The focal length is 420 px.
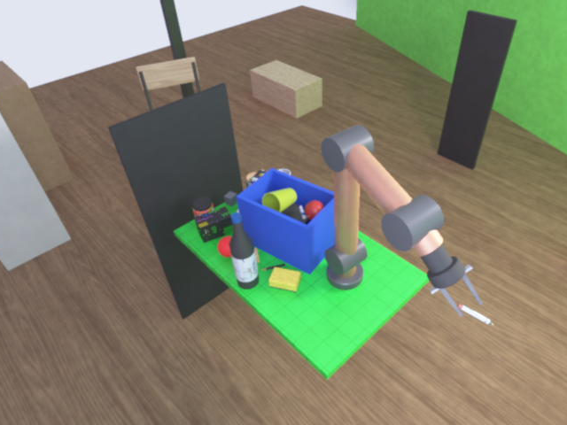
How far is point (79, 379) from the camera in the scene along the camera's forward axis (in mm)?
2194

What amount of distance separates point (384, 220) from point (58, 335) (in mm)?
2180

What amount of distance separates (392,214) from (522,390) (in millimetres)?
1638

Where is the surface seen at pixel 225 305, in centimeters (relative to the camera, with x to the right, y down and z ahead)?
(-33.7, 54.7, 247.1)

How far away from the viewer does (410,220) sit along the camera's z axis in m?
0.892

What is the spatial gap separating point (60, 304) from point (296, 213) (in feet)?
6.003

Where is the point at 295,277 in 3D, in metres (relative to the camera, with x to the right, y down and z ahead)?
(0.041, 0.218, 1.400)

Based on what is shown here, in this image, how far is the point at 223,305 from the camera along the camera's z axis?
8.125ft

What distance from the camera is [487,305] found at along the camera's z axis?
92.07 inches

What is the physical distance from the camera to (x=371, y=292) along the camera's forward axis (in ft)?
4.518

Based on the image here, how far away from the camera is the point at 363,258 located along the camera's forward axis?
1.346 metres

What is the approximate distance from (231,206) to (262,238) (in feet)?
1.023

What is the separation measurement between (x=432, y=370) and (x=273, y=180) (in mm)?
1311

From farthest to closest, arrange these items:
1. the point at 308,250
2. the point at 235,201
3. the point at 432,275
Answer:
the point at 235,201 > the point at 308,250 > the point at 432,275

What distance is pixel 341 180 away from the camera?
44.75 inches

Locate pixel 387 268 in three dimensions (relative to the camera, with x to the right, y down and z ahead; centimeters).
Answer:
(36.5, 19.7, 144.9)

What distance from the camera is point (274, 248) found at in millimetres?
1496

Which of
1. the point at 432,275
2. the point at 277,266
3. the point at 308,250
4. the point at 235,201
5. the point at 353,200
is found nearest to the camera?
the point at 432,275

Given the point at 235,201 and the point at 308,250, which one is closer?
the point at 308,250

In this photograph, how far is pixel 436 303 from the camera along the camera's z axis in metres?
2.374

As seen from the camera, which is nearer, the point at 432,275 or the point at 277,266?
the point at 432,275

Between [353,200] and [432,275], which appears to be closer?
[432,275]

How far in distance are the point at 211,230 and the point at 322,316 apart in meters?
0.542
